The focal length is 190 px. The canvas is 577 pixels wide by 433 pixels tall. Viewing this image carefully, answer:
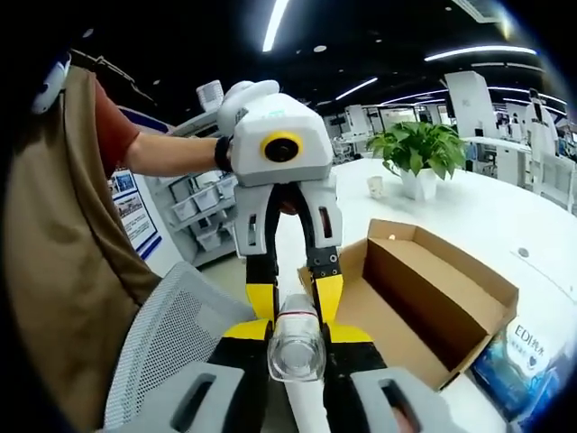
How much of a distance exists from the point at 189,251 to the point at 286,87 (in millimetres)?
4082

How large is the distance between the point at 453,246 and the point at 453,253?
0.01 metres

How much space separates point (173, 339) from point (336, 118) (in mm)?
6765

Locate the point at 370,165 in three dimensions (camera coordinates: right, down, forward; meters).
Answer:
(0.578, -0.531, 1.342)

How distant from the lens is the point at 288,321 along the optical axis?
0.10 metres

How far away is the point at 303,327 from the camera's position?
92 millimetres

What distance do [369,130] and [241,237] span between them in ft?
22.31

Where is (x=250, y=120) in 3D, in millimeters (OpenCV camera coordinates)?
(-29, -70, 100)

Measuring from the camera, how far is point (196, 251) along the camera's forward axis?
2463mm

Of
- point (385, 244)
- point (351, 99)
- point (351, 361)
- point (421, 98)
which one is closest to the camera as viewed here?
point (351, 361)

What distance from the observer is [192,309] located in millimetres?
251

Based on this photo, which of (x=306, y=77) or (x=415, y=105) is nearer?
(x=306, y=77)

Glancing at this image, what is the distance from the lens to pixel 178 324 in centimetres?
21.4

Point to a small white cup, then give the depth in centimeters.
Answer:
(374, 188), 72.5 centimeters

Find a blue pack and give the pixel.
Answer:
(523, 356)

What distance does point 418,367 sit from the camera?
0.578ft

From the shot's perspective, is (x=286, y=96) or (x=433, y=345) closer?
(x=286, y=96)

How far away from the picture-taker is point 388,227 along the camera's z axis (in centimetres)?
37.1

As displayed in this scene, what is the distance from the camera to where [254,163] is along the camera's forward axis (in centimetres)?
12.8

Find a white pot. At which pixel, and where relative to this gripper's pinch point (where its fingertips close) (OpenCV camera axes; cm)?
[418,186], offset (43.1, -22.7, 44.8)
